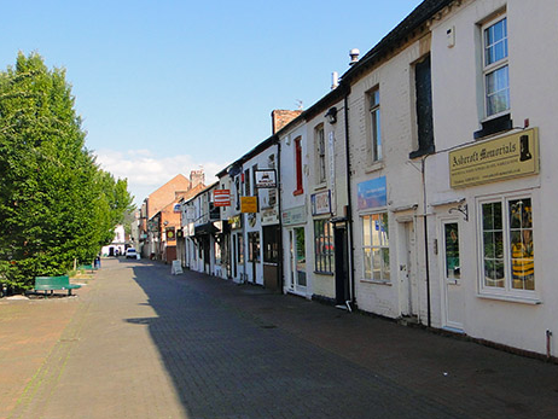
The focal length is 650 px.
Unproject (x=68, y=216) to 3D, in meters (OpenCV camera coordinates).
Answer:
(-8.02, 0.28, 24.97)

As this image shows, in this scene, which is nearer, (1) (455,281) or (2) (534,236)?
(2) (534,236)

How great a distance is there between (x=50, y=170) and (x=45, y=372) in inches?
620

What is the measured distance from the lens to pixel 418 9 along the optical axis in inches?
595

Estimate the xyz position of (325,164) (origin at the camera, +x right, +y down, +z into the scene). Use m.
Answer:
(1.39, -1.33, 19.42)

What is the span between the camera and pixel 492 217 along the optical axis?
10.6 meters

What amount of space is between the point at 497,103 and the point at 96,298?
18.2 m

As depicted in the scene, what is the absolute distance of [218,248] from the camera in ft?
134

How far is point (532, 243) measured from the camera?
9.53 meters

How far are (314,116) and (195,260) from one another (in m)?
33.5

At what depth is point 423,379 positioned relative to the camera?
335 inches

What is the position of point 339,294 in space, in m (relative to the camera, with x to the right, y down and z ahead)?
(1.71, 2.37, 18.19)

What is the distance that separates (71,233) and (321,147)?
11082 millimetres

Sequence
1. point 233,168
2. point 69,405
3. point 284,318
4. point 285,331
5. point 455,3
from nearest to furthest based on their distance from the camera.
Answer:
point 69,405 → point 455,3 → point 285,331 → point 284,318 → point 233,168

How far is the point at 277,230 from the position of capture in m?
25.7

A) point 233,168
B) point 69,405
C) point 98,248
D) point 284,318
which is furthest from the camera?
point 98,248

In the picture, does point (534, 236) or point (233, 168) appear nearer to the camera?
point (534, 236)

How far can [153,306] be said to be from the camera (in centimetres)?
2098

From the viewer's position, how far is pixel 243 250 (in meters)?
32.6

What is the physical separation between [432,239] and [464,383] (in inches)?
183

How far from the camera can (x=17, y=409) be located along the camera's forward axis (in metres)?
7.77

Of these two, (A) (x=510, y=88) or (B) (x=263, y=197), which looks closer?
(A) (x=510, y=88)

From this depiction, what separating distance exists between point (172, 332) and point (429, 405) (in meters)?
8.21
